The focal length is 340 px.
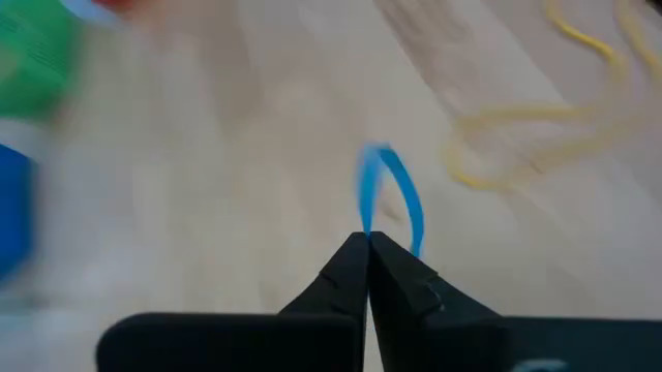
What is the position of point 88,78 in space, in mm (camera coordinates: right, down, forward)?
(-277, -126, 374)

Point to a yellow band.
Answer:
(566, 154)

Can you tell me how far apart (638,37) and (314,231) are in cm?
18.0

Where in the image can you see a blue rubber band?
(391,196)

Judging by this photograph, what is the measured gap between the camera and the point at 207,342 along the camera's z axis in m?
0.035

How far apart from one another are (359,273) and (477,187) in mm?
110

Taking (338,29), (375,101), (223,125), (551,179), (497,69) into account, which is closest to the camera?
(551,179)

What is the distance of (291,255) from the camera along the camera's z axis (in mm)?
200

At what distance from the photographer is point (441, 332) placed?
0.164ft

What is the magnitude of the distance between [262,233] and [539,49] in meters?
0.183

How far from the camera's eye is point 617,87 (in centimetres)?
14.6

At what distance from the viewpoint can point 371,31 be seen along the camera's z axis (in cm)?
21.3

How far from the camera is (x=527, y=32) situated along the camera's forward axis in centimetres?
16.9

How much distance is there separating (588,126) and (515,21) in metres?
0.068

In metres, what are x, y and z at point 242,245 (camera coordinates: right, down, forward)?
(-0.060, 0.037, 0.218)

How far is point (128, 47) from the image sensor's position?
0.349 meters

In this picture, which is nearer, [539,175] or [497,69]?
[539,175]

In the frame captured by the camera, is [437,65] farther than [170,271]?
No

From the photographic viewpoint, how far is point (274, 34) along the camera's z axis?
0.829ft
